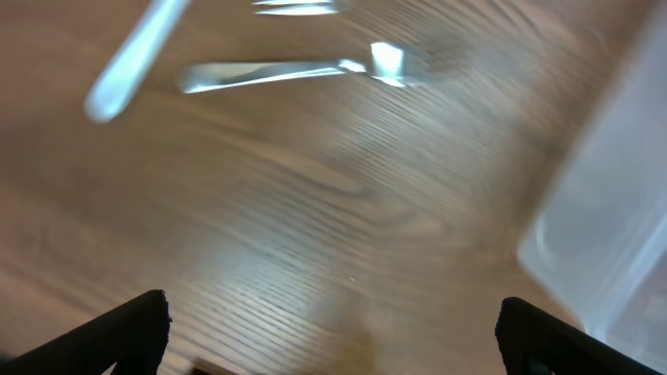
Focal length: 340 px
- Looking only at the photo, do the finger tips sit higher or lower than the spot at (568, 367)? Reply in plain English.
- The finger tips are higher in the photo.
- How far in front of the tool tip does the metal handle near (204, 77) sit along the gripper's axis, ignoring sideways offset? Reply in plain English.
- The approach depth from the fingertips to the metal handle near (204, 77) is about 17.2 centimeters.
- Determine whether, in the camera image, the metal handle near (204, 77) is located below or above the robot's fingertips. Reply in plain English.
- The metal handle near (204, 77) appears above the robot's fingertips in the camera image.
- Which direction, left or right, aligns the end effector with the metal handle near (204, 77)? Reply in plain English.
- From the hand's current position, the metal handle near (204, 77) is to the left.
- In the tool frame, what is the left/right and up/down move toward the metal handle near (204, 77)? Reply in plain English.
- The sideways and vertical offset from the gripper's axis to the metal handle near (204, 77) is 8.9 centimeters left and 3.9 centimeters up.
